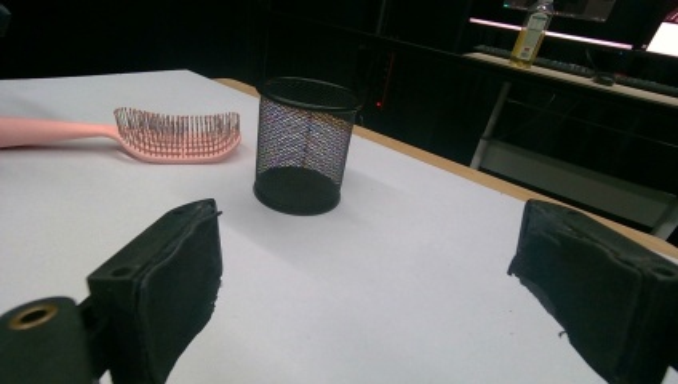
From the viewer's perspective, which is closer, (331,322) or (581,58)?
(331,322)

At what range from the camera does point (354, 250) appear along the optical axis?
10.74 inches

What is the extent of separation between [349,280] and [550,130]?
1648 millimetres

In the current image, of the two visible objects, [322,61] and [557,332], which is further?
[322,61]

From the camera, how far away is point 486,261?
11.35 inches

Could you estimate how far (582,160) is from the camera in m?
1.51

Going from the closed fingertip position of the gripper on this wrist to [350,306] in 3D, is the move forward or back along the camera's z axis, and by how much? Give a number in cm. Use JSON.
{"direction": "forward", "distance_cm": 11.0}

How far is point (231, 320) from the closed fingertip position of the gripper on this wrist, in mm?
128

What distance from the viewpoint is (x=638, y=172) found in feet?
4.60

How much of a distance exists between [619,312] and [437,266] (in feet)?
0.69

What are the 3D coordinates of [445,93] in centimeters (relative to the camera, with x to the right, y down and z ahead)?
(52.6, -48.5, 168.9)

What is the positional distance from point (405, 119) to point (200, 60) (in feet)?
3.62

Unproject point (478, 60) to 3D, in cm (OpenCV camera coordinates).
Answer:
(42.4, -39.9, 103.6)

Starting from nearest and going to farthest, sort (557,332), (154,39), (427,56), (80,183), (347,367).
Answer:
(347,367)
(557,332)
(80,183)
(427,56)
(154,39)

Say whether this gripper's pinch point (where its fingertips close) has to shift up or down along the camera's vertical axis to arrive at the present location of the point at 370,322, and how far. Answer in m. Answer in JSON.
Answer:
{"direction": "down", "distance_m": 0.071}

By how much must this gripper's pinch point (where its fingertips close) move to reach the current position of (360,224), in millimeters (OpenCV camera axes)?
(11, 20, 193)

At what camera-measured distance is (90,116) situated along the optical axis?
405 millimetres

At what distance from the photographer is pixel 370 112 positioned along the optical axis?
212.1 centimetres

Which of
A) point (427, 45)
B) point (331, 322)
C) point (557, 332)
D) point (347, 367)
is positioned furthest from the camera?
point (427, 45)

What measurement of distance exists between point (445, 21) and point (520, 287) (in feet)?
5.29

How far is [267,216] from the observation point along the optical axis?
293 mm

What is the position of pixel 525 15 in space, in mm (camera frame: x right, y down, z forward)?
(747, -707, 1369)

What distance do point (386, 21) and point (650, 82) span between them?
1.24m

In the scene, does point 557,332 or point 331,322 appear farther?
point 557,332

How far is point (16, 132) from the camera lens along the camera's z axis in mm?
307

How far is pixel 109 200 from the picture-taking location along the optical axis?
27.5 cm

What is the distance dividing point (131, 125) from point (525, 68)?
1179 mm
